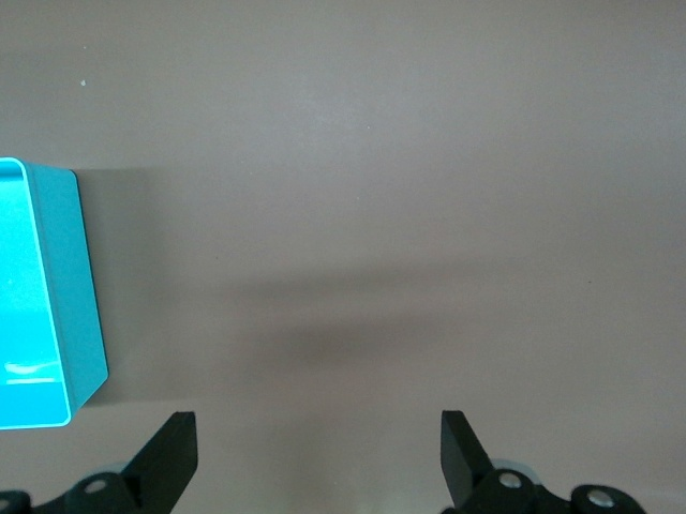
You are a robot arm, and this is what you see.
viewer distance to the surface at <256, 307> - 57.8 cm
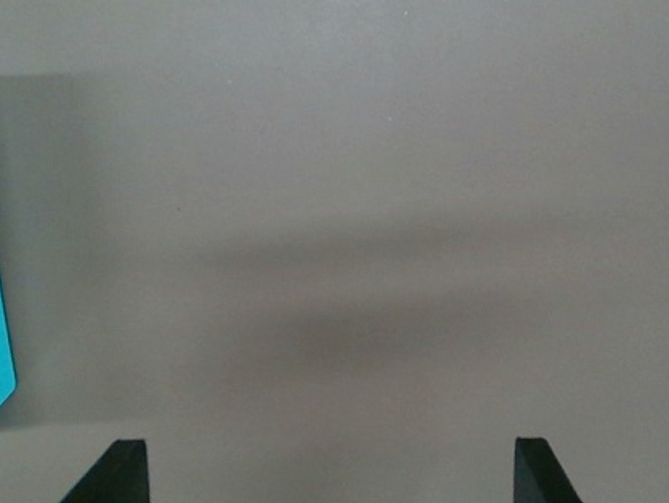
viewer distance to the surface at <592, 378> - 59.4 cm
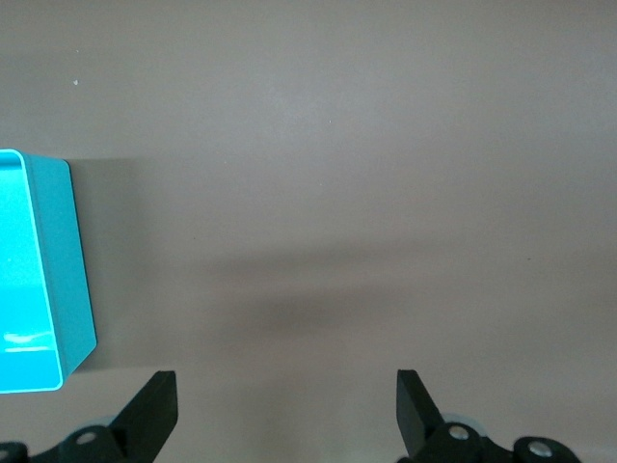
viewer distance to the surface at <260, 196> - 55.3 cm
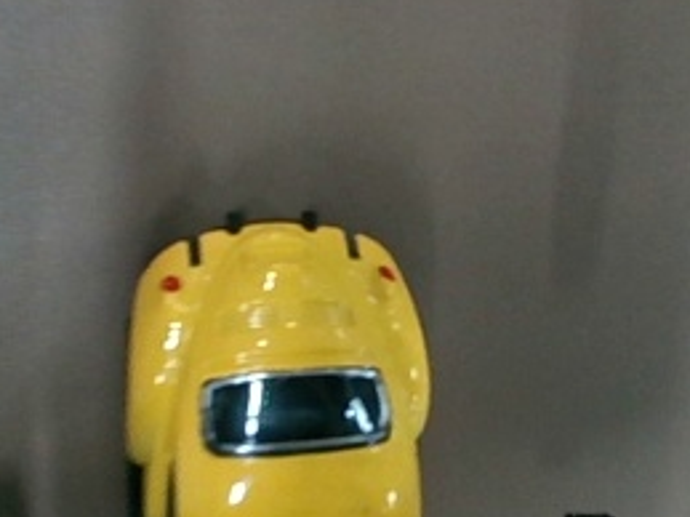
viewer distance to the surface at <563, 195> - 16.6 cm
